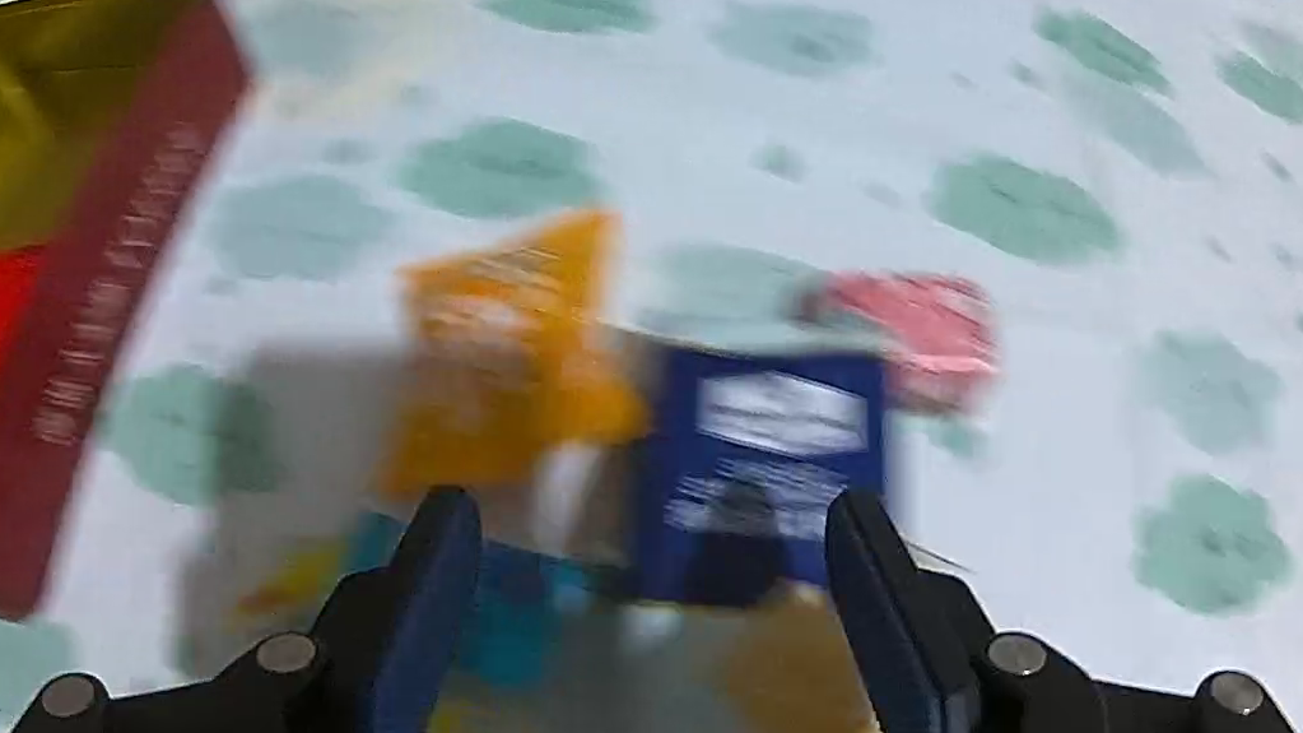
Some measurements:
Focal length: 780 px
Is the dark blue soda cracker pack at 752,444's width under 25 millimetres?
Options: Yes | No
No
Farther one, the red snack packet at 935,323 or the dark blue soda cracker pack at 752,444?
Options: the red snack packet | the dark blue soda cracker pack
the red snack packet
